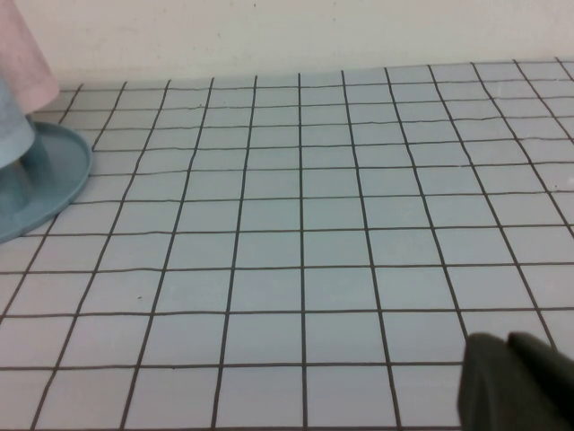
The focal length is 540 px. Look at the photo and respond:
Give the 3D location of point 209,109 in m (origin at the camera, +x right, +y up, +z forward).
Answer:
(-0.064, 0.103, 0.494)

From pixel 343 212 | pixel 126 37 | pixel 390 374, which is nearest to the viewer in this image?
pixel 390 374

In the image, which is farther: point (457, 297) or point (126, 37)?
point (126, 37)

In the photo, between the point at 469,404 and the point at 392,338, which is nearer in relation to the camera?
the point at 469,404

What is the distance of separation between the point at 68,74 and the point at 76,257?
25.2cm

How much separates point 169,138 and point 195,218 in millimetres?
108

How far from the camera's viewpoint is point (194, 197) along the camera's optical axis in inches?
15.75

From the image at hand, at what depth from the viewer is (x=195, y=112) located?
49.0 centimetres

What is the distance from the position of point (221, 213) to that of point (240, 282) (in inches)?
2.71

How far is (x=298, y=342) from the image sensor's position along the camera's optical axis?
301mm

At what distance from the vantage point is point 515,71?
53.5 cm

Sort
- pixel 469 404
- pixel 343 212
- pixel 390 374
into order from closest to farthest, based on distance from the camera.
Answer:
pixel 469 404, pixel 390 374, pixel 343 212

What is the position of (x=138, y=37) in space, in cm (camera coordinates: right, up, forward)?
(-13.3, 17.5, 51.5)

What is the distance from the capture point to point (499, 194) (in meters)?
0.40

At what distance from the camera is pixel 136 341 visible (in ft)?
1.00

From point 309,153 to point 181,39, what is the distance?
18.4 cm

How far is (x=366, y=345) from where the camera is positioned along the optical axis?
0.980ft

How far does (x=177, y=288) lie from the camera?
1.094 feet

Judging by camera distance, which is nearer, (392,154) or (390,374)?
(390,374)

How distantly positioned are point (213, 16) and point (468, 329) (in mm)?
365

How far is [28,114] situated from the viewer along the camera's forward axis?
15.78 inches

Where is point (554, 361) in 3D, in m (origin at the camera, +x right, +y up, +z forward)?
(0.049, -0.025, 0.098)

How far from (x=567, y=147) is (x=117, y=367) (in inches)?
14.78
